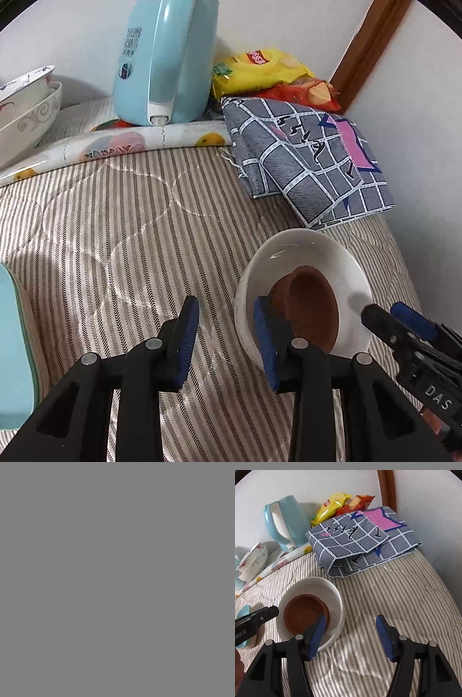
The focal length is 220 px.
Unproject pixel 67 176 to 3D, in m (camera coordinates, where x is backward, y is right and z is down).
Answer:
(-0.198, -0.190, -0.069)

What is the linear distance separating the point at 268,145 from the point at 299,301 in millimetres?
156

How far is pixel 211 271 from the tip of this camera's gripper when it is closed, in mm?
66

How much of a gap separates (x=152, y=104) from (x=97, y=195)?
128 mm

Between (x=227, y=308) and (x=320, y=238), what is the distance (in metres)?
0.099

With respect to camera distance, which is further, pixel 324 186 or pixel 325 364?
pixel 324 186

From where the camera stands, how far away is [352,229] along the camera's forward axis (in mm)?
281

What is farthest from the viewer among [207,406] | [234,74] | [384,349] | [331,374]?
[234,74]

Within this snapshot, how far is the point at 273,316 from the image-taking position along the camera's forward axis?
0.311 ft

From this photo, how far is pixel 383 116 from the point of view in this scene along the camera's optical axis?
1.202ft

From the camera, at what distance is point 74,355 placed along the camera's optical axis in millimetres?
120

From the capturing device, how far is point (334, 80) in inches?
16.30

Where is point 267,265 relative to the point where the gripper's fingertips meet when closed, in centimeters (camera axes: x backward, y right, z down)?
(-2.8, 2.9, -1.9)

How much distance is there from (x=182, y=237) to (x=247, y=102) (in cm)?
18.0

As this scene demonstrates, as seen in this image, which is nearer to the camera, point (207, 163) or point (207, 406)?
point (207, 406)

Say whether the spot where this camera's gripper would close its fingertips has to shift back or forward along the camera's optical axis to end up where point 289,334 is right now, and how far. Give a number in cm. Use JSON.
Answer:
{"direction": "back", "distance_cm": 4.5}

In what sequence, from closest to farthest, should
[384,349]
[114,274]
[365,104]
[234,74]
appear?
1. [114,274]
2. [384,349]
3. [234,74]
4. [365,104]

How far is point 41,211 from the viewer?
169mm

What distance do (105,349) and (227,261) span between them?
133 mm

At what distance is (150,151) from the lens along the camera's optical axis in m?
0.247

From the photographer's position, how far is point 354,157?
29.4 cm

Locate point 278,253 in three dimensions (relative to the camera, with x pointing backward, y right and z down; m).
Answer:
(-0.162, 0.036, 0.017)

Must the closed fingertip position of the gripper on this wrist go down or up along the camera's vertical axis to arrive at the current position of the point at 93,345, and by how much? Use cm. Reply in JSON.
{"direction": "down", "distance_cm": 4.5}

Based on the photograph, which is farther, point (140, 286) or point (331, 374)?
point (140, 286)

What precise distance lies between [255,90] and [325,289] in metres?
0.316

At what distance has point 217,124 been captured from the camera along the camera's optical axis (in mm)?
260

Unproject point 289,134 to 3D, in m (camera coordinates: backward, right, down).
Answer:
(-0.254, 0.075, -0.124)
